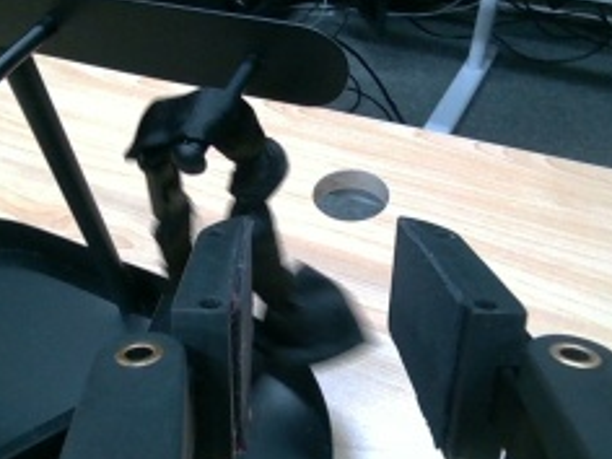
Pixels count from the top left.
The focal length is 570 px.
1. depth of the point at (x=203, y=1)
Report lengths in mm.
1664 mm
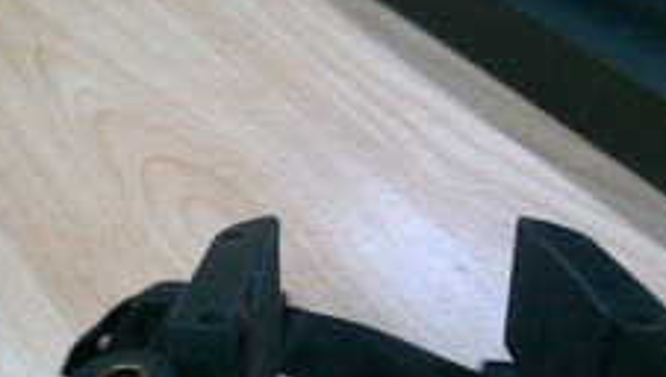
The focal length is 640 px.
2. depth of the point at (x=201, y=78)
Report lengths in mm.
220 mm
